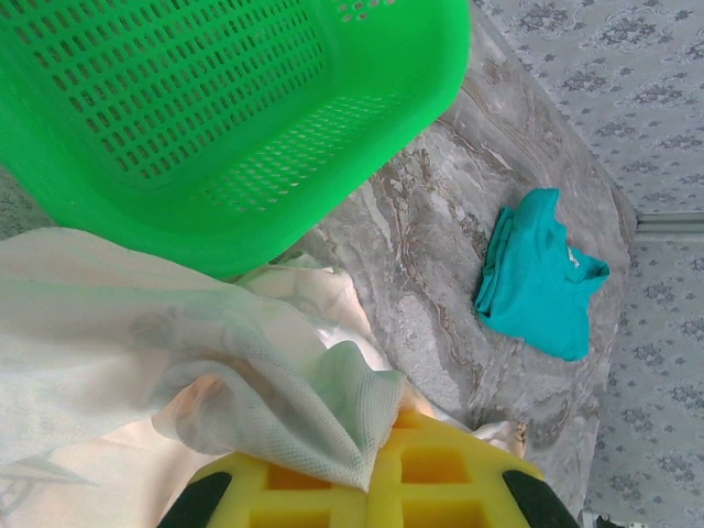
Question: The point at (523,73) is how far from the camera, in cm?
Answer: 50.2

Question: The point at (208,157) is it farther from camera than the point at (87,189)?
Answer: Yes

Question: Which is nearer to the camera, would you say: the point at (589,361) or the point at (305,395)?
Answer: point at (305,395)

Question: If you measured straight from the point at (587,146) to the point at (208,157) with a ruler, what would you get, in cm?
Answer: 60.3

Question: What's the z-distance of the point at (191,127) from the camera, in cm?
Answer: 26.0

Question: Checking: how far is the point at (523,73) from the point at (305,395), in cm?
Answer: 53.6

Question: is the point at (587,146) further away than 100 cm from cam
Answer: No

